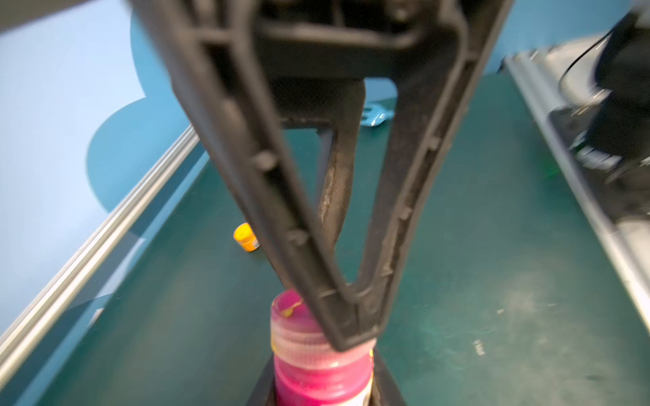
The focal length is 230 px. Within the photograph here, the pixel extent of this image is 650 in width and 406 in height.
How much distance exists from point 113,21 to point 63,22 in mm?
81

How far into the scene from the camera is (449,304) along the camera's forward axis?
0.25 metres

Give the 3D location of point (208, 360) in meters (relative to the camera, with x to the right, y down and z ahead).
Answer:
(-0.142, 0.165, 0.289)

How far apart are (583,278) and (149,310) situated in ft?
1.84

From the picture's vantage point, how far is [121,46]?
1.450 ft

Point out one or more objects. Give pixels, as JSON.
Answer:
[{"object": "ribbed lid", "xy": [299, 326]}, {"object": "paint jar", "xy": [321, 376]}]

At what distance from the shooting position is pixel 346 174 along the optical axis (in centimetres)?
10.0

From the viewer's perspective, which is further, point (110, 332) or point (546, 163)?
point (110, 332)

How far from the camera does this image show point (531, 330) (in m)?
0.21

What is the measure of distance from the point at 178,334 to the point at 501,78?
27.91 inches

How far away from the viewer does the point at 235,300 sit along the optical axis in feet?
1.08

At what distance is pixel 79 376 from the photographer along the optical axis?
0.33 meters

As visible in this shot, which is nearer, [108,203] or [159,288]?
[159,288]

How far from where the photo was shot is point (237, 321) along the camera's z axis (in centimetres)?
30.8

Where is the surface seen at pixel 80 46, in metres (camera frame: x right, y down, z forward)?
(-0.410, -0.282, 0.390)

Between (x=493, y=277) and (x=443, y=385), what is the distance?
0.395ft

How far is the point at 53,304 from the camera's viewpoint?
34.1 centimetres
